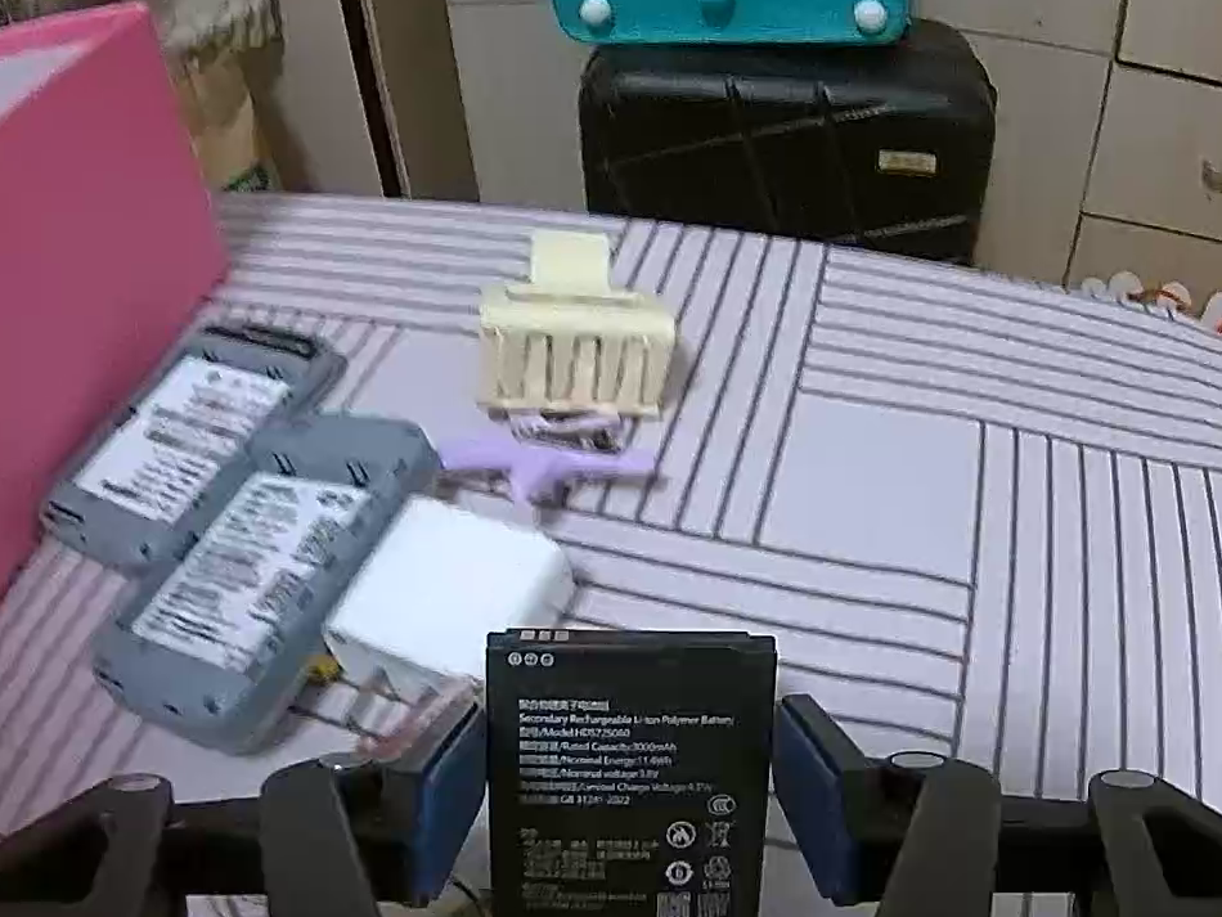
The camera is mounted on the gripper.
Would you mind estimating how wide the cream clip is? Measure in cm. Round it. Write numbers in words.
five centimetres
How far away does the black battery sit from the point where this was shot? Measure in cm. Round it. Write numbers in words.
thirteen centimetres
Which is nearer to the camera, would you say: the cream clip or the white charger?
the white charger
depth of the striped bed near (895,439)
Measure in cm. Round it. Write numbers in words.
twenty-seven centimetres
